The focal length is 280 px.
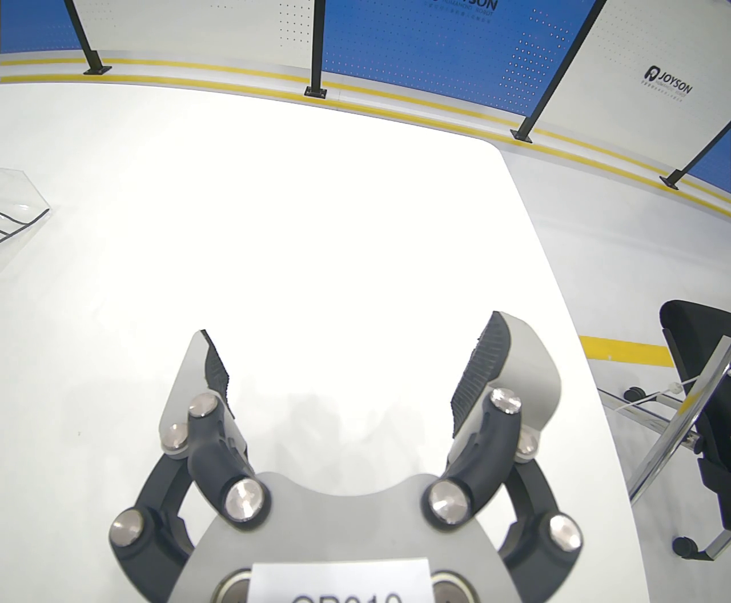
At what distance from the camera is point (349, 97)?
1.741 metres

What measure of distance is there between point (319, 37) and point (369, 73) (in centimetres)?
35.9

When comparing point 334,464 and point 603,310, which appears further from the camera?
point 603,310

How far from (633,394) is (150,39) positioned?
2.947m

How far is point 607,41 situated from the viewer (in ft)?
4.373

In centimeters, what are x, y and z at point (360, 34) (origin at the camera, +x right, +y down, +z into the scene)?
(5.1, -153.7, 145.2)

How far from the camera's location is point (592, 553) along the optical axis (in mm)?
157

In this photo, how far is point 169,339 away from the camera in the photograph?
191mm

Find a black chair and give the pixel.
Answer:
[699, 353]

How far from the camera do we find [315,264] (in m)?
0.243

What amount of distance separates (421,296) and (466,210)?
0.479 ft

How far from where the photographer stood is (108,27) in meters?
1.333

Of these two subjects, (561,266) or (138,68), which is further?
(138,68)

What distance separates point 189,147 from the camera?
30.9 centimetres

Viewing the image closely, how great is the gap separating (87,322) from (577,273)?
5.630ft

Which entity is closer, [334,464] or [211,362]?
[211,362]

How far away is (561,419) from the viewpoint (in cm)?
19.9

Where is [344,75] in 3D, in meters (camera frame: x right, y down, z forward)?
(-0.043, -1.453, 1.656)
